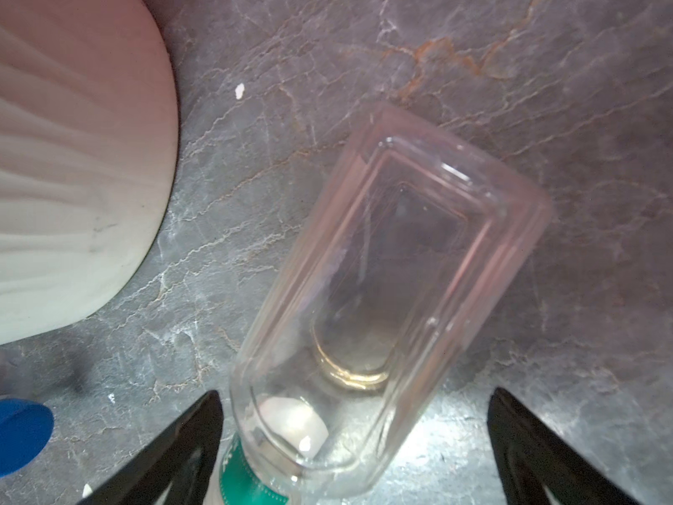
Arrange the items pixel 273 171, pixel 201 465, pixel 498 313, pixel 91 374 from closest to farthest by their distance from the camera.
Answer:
pixel 201 465 → pixel 498 313 → pixel 273 171 → pixel 91 374

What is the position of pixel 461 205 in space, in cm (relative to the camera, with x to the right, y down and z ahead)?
(5.3, -1.9, 11.7)

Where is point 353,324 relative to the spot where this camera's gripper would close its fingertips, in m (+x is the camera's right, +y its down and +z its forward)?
(0.004, -0.017, 0.038)

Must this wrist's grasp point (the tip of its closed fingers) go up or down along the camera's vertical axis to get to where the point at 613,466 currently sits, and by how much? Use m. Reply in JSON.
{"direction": "down", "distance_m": 0.030}

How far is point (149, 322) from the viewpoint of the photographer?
16.9 centimetres

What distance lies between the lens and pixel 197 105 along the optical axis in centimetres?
15.7

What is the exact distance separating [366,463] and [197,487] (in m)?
0.08

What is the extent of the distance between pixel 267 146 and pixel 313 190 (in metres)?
0.03

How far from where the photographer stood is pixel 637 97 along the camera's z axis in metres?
0.10

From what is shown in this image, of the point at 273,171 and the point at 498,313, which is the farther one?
the point at 273,171

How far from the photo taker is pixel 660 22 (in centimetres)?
9.8

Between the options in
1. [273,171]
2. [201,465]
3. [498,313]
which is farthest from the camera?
[273,171]

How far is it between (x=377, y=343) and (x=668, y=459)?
0.375 ft

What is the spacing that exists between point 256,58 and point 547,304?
0.17m

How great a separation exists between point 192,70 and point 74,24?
52 mm

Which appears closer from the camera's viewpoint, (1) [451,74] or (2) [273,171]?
(1) [451,74]

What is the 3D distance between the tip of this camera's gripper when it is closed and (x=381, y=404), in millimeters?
43

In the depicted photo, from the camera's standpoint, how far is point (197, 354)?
16.0 cm

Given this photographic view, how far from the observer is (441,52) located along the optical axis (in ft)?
0.39

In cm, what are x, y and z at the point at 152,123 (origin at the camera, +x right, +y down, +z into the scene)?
(-8.9, -5.9, 14.2)

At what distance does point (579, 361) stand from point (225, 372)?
163 millimetres

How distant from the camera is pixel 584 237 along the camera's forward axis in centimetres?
10.7

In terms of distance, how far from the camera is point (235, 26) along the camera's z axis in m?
0.15

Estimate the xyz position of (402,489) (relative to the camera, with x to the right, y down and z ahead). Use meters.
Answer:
(0.030, 0.101, 0.130)

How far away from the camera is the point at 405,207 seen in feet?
0.41

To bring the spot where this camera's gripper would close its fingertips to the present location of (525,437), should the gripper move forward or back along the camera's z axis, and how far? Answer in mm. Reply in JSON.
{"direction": "back", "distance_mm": 25}

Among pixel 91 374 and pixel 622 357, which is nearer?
pixel 622 357
